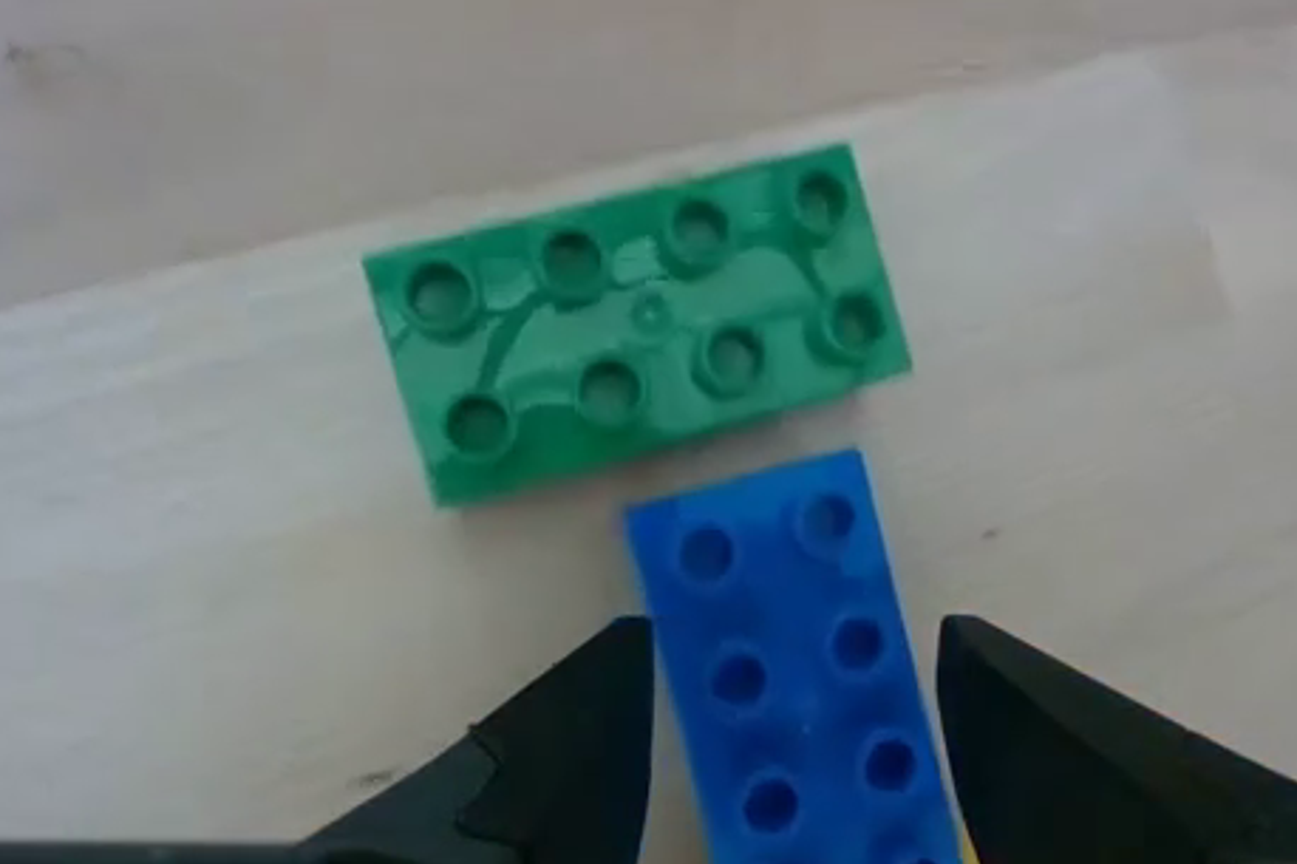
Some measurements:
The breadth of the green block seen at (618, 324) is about 33 mm.
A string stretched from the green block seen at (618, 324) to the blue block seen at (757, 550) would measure 34 mm.
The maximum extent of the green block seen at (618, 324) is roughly 65 mm.
